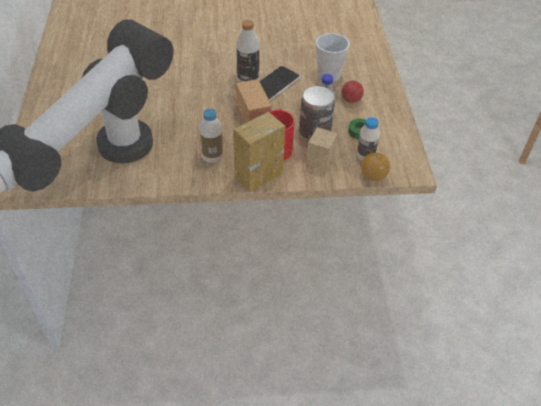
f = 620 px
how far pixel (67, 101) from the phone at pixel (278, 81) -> 63 cm.
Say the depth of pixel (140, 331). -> 198 cm.
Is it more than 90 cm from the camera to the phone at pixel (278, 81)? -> Yes.
